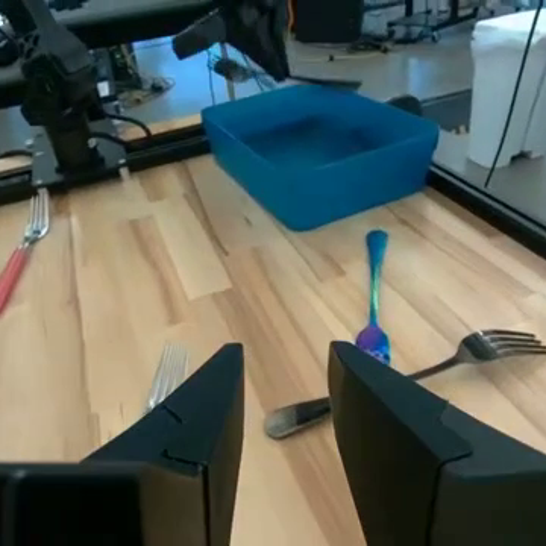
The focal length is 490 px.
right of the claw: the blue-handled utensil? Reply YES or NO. YES
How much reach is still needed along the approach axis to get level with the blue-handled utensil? approximately 22.9 cm
